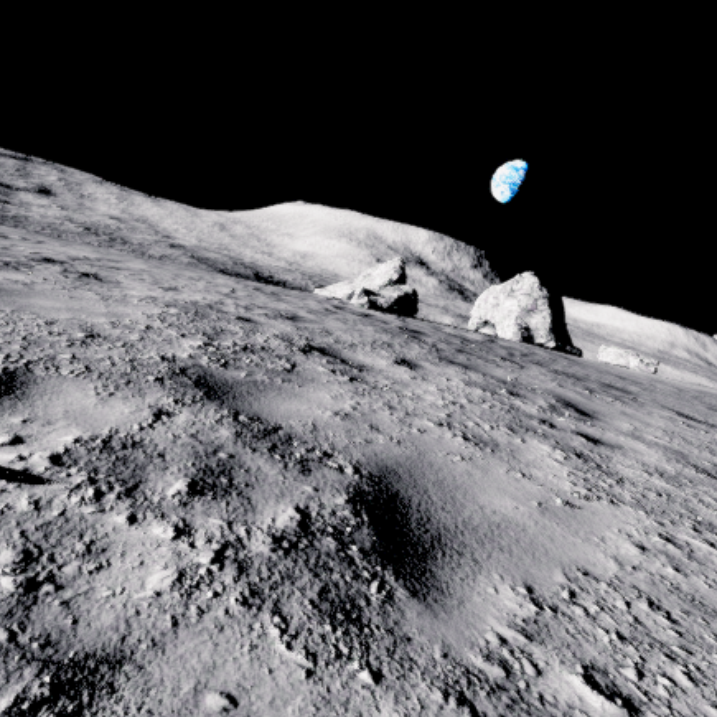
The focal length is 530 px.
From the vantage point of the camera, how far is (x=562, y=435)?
4241 mm

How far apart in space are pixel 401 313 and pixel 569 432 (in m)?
16.7

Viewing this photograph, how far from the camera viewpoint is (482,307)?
37564 millimetres

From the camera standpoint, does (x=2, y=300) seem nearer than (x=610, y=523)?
No

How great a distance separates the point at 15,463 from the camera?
6.61 feet

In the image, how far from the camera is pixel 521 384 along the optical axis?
637 cm

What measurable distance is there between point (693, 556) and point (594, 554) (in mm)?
610

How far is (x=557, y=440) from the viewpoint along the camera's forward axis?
13.3 feet

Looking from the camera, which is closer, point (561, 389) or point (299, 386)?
point (299, 386)

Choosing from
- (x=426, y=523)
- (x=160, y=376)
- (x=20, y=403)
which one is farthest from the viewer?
(x=160, y=376)

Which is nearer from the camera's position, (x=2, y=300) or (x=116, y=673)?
(x=116, y=673)

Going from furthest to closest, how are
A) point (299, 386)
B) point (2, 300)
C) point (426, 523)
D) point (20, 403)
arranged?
point (2, 300) → point (299, 386) → point (20, 403) → point (426, 523)

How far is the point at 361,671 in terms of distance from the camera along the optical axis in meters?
1.38

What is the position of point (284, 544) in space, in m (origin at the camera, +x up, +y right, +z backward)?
(-0.62, -0.23, -1.87)

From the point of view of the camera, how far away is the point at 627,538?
8.23 feet

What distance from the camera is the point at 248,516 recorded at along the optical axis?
1.99 meters

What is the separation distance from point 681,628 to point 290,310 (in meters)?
7.82

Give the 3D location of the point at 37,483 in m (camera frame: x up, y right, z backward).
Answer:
(-0.40, -1.04, -1.92)

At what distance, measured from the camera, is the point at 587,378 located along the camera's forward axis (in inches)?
386

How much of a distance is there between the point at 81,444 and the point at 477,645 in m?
1.67

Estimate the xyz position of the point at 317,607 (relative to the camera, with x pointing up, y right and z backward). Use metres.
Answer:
(-0.70, -0.10, -1.58)

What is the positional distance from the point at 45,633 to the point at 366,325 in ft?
28.0

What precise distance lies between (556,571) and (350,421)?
1.63 metres
